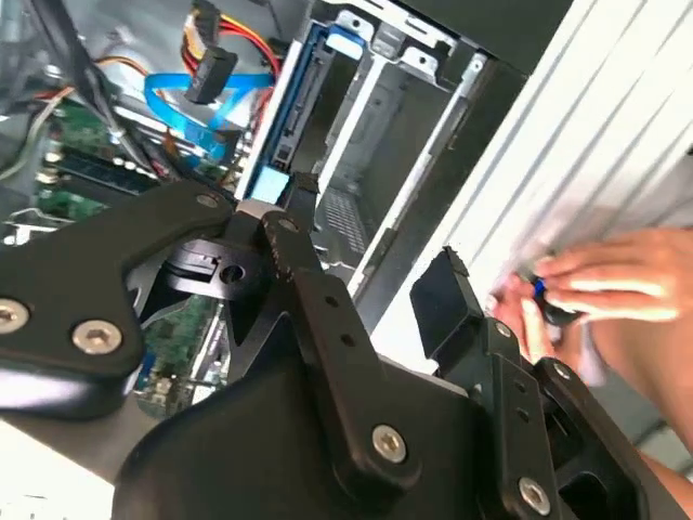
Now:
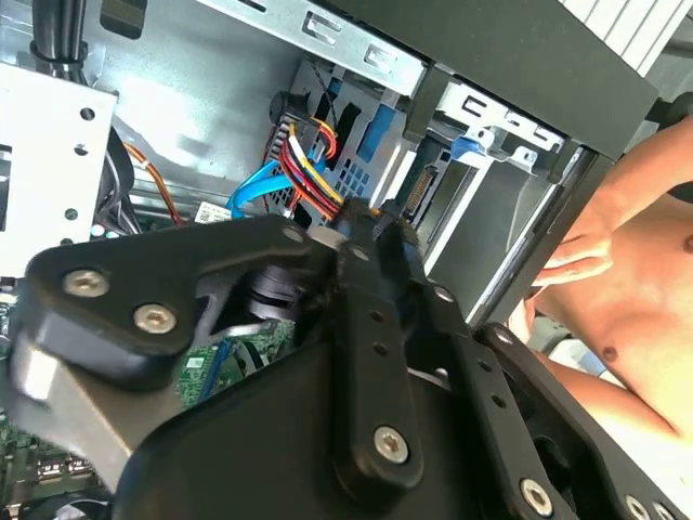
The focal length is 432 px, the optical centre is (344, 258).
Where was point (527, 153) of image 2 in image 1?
[423, 57]
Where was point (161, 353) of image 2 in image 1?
on the gripper
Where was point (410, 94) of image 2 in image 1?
out of view
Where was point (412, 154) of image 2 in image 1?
[297, 46]
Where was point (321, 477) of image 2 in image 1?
on the gripper
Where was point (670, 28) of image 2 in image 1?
out of view
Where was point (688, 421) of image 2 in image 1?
out of view
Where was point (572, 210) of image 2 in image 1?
[479, 127]
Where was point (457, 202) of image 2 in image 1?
[352, 104]
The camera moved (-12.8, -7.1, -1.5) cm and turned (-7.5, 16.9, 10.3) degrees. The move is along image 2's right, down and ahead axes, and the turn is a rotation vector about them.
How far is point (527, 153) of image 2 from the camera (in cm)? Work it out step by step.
Match in image 1: (423, 57)
Lens distortion: small
With the camera's turn undone = (423, 57) rotated by (7.5, -16.9, -10.3) degrees = (251, -17)
Disparity in x = 251 - 527 = -276 px
Pixels from centre = 251 - 344 = -93 px
Depth = (focal length * move right - pixels from centre * move ahead) / disparity = (432 * (-12.8) - (-93) * (-1.5)) / (-276) = (-5529.6 - 139.5) / (-276) = -5669.1 / (-276) = 20.5 cm
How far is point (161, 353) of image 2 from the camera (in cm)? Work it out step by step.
Match in image 1: it moves with the camera, so can't triangulate
Depth: about 6.4 cm
